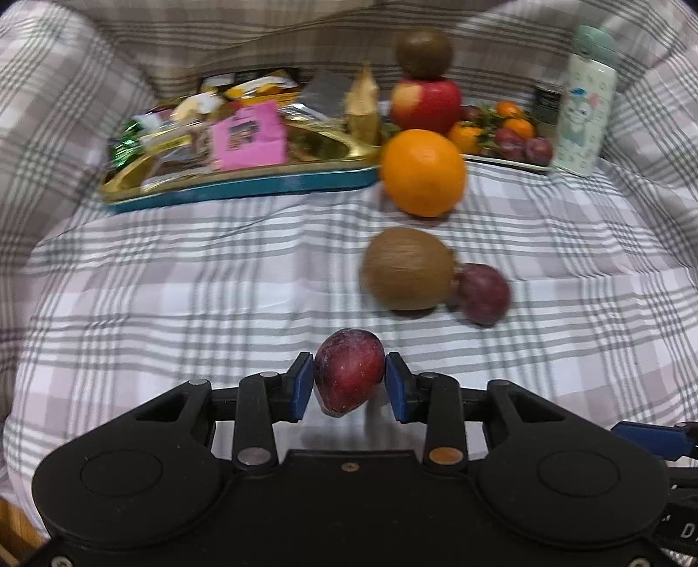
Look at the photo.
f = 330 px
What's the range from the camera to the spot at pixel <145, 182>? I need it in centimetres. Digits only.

23.3

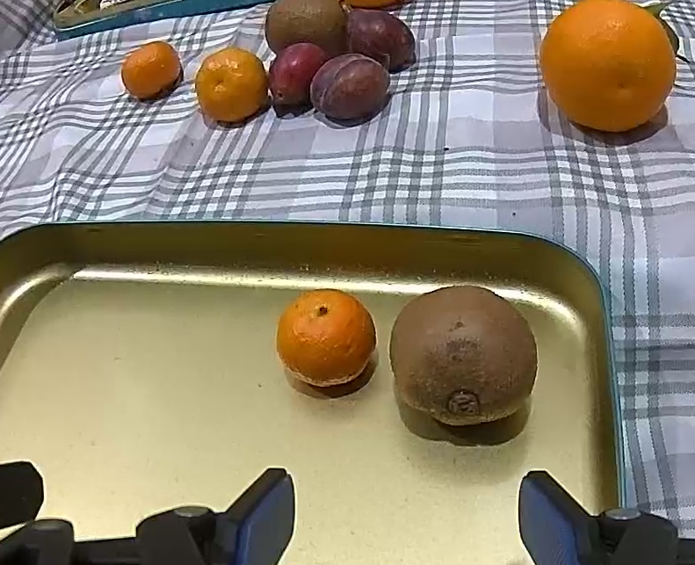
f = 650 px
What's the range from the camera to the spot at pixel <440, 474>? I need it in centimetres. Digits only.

23.9

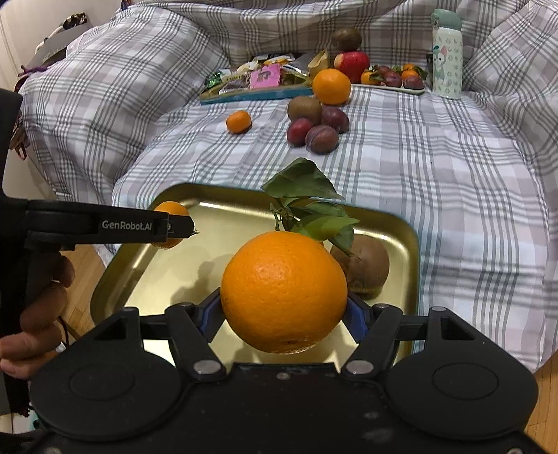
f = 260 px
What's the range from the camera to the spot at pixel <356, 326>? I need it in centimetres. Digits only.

10.2

